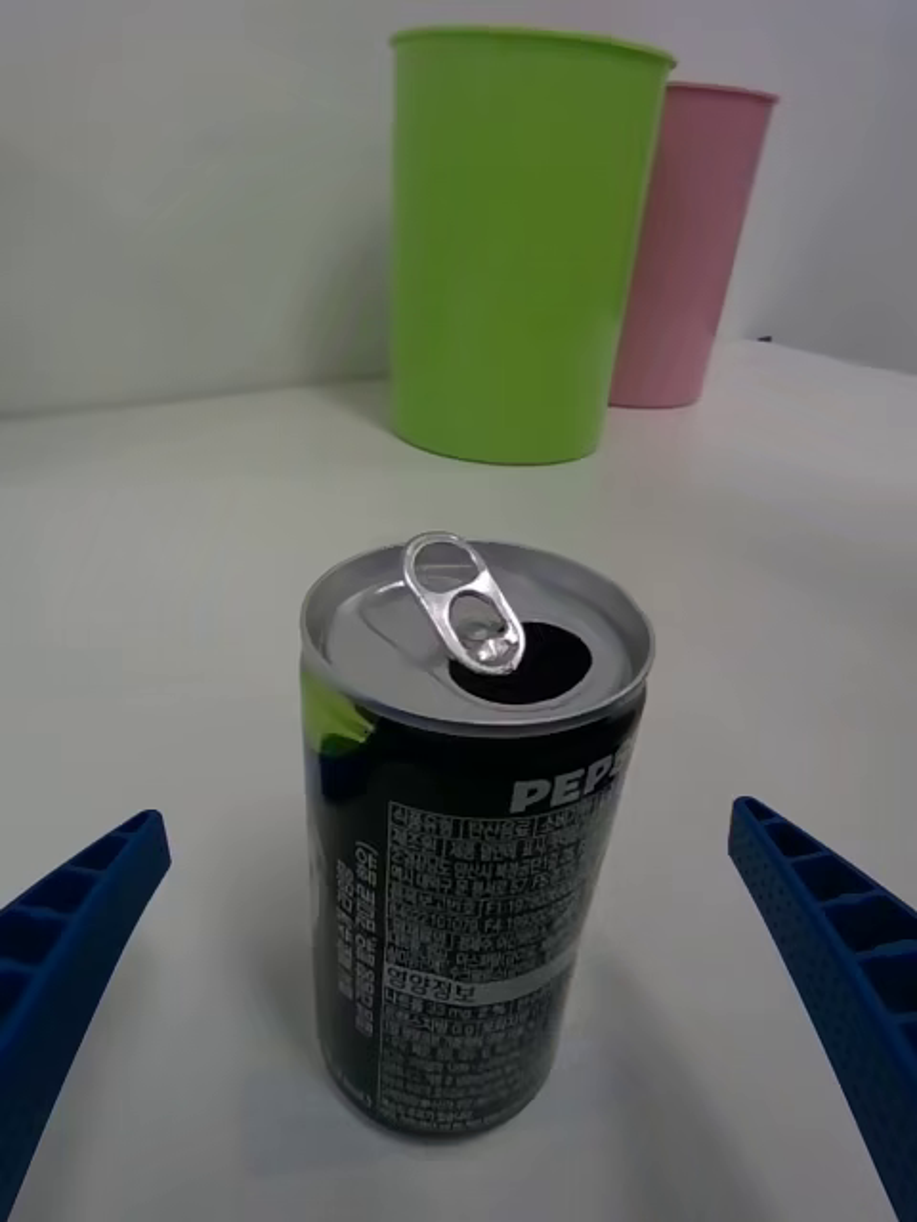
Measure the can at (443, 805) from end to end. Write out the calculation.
Actual size ≈ 11.3 cm
Edges: (383, 1125), (494, 543)
Size in pixels = sqrt((494 - 383)^2 + (1125 - 543)^2) = 592 px
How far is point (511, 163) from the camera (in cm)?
39.7
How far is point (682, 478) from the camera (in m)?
0.482
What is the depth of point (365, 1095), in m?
0.141
